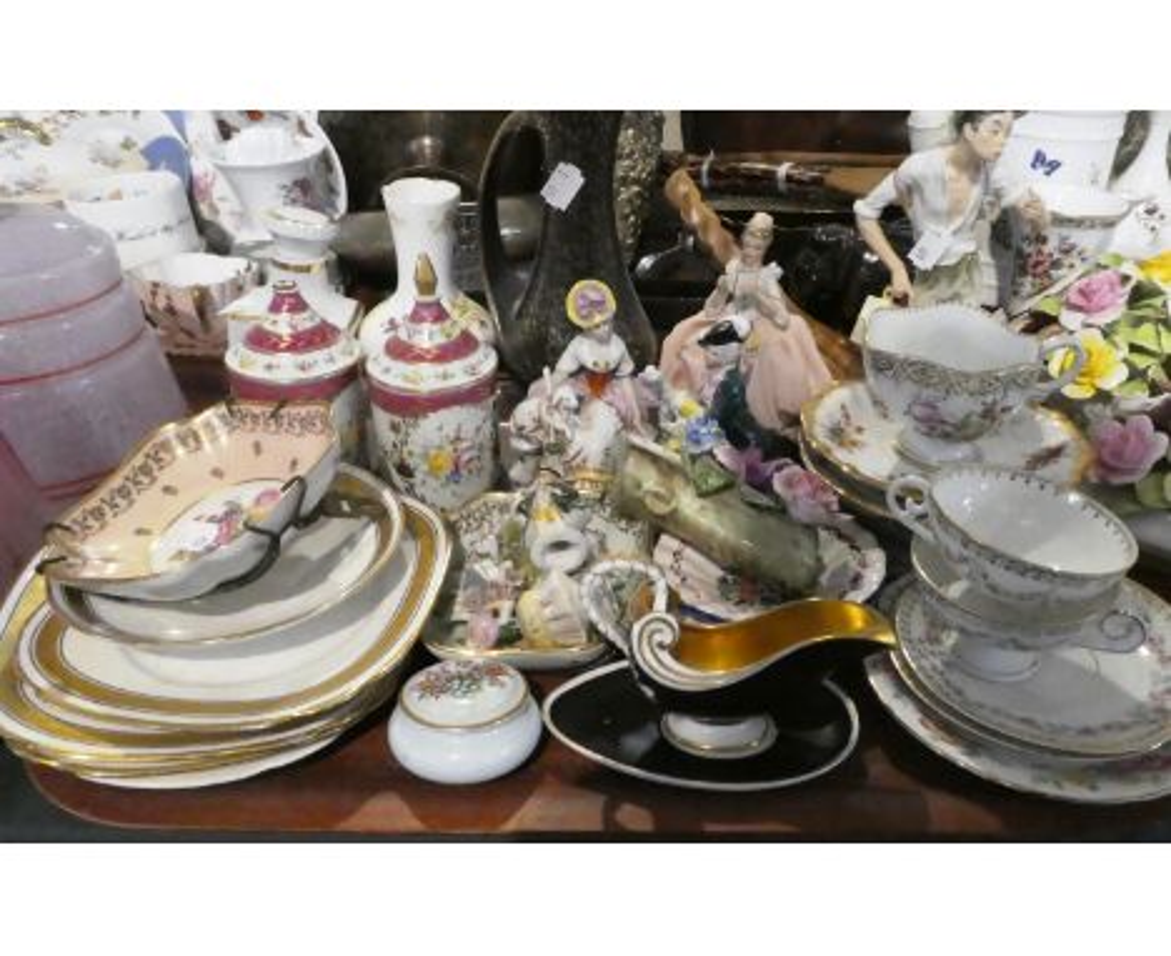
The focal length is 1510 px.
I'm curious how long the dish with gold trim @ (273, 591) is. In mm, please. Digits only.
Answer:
202
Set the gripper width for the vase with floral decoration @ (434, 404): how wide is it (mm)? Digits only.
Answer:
80
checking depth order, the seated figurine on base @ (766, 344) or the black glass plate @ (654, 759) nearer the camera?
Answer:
black glass plate
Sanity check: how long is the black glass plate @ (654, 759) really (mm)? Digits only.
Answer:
172
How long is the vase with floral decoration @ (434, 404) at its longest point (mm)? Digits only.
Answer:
165
